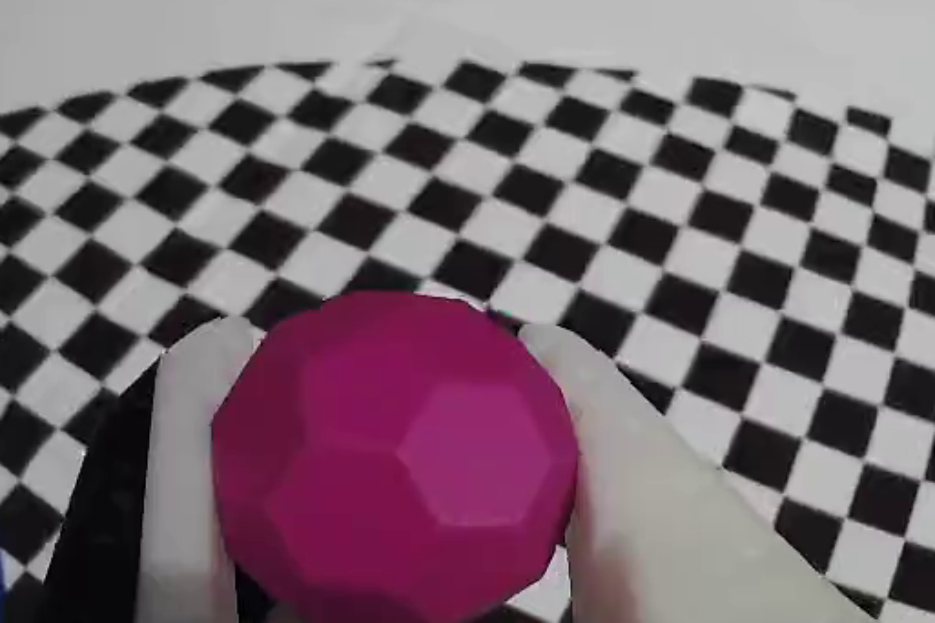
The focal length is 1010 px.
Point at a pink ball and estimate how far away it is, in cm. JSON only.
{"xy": [398, 449], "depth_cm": 8.4}
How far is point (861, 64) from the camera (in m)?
0.379
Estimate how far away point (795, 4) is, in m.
0.410
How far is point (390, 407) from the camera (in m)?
0.087
